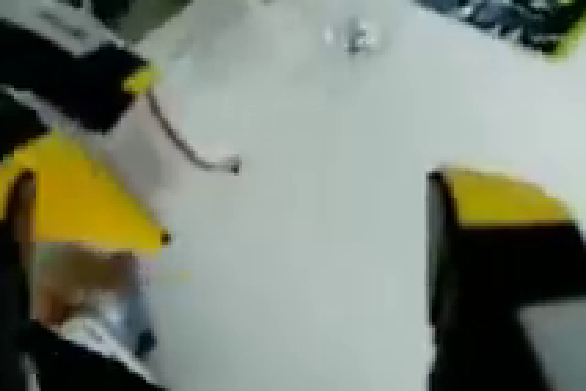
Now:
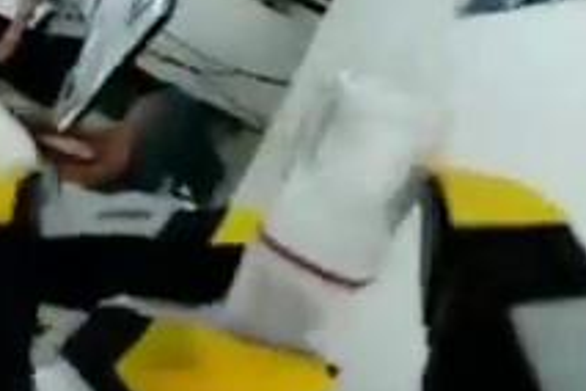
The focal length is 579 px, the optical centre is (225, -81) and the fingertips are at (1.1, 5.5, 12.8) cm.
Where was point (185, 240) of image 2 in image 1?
[101, 73]
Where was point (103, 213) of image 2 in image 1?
[44, 14]
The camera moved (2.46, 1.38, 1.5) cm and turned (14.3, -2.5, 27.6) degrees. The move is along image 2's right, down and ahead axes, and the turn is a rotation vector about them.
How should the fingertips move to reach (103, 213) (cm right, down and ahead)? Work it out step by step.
Match in image 1: (44, 14)
Lens distortion: too large to triangulate
Estimated depth: about 18.7 cm
Right of the camera: about -4.5 cm
Down from the camera: about 10.7 cm
From the fingertips = (right, down, depth) - fingertips = (-4.5, 10.7, 18.7) - (1.1, 5.5, 12.8) = (-5.6, 5.2, 5.9) cm
Between the fingers? no
